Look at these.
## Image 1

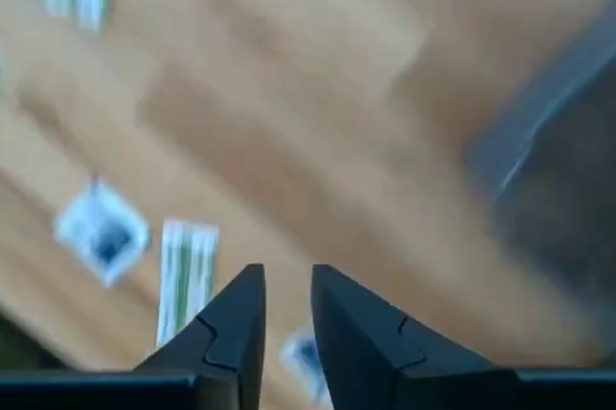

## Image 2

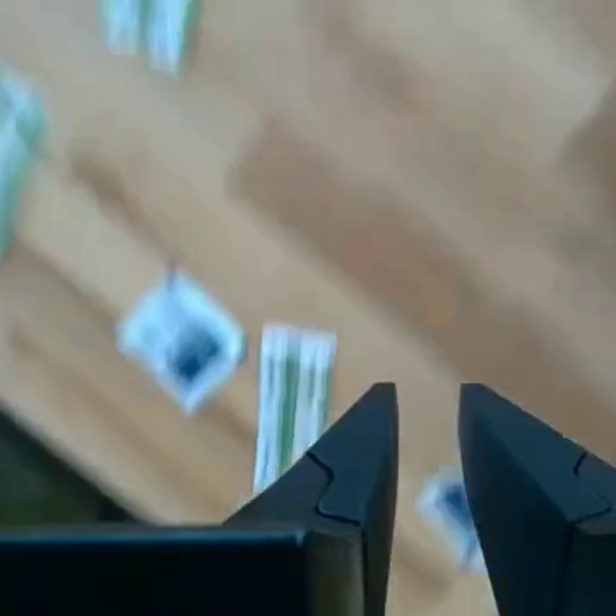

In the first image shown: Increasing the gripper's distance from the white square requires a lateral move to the right.
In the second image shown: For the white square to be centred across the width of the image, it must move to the right.
